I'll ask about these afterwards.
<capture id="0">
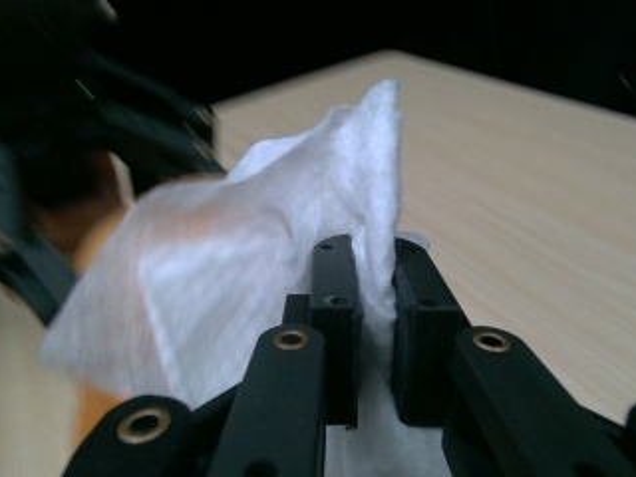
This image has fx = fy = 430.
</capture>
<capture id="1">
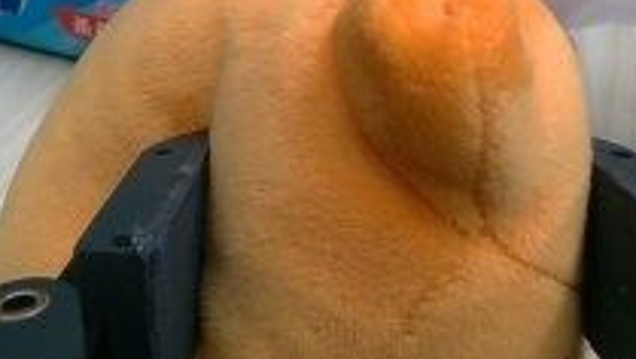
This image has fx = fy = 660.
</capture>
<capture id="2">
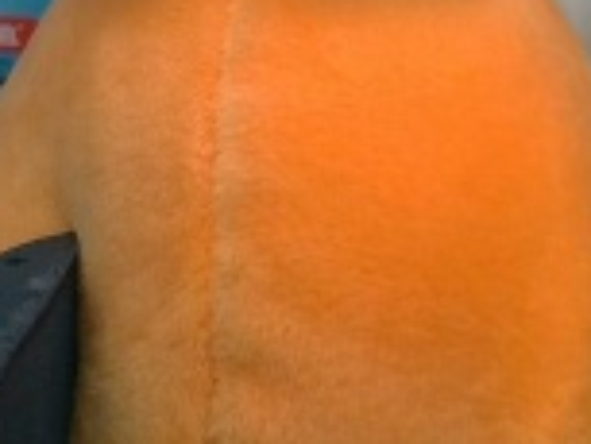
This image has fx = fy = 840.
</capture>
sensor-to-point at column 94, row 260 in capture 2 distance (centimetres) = 9
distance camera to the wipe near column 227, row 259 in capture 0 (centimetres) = 12
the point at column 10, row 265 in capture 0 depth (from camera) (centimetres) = 13
